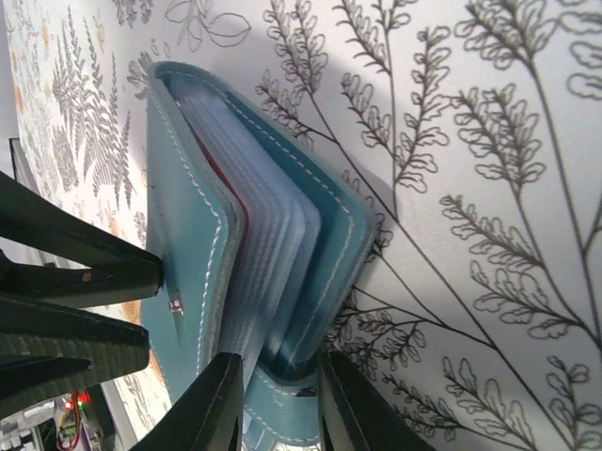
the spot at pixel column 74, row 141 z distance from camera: 258mm.
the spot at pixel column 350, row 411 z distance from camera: 65mm.
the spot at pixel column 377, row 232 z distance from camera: 81mm.
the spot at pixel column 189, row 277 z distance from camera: 99mm.
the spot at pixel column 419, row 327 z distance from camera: 78mm.
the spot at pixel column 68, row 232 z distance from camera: 116mm.
